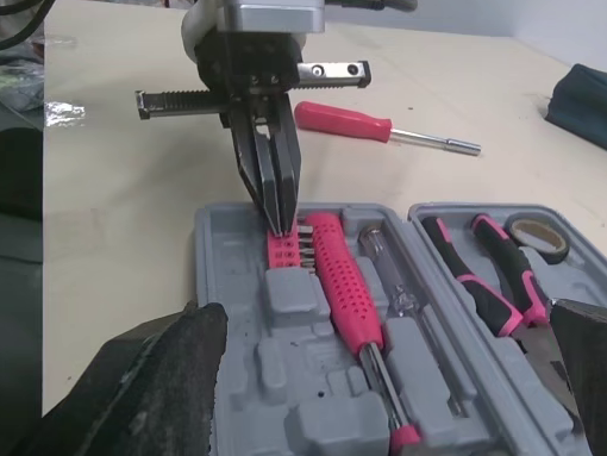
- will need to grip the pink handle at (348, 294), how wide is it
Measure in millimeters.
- approx. 20 mm
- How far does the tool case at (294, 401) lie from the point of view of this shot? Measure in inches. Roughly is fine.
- approx. 7 in
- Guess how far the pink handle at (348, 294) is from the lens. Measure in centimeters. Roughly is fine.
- approx. 22 cm
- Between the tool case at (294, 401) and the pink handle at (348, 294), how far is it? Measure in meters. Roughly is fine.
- approx. 0.06 m
